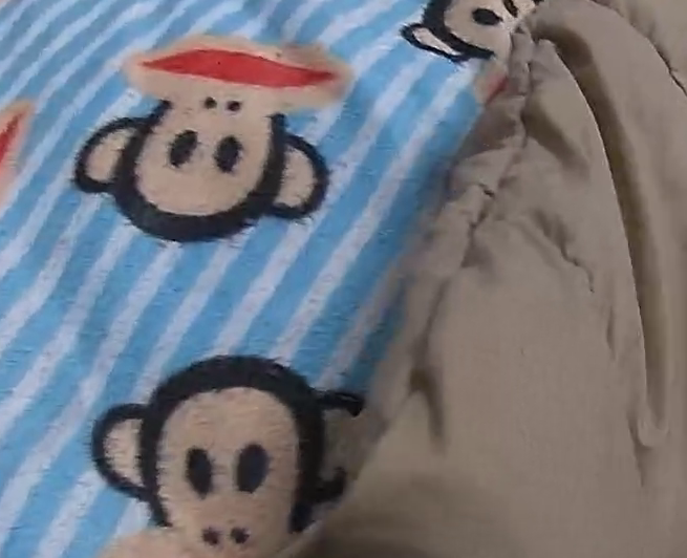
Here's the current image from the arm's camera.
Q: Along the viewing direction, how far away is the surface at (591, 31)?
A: approx. 12.9 centimetres
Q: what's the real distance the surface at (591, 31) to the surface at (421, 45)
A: approx. 11.1 centimetres
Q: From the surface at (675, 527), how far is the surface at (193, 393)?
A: approx. 12.6 centimetres
